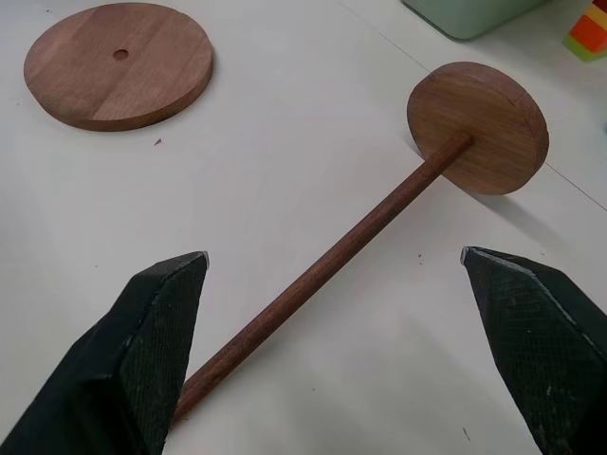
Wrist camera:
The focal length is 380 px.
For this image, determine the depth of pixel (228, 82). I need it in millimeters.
298 millimeters.

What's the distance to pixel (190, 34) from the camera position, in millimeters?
307 millimeters.

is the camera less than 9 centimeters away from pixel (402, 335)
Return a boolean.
False

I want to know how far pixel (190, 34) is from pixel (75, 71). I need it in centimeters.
9.4 centimeters.

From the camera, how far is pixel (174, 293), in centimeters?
7.8 centimeters.

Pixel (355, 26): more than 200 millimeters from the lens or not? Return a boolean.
True

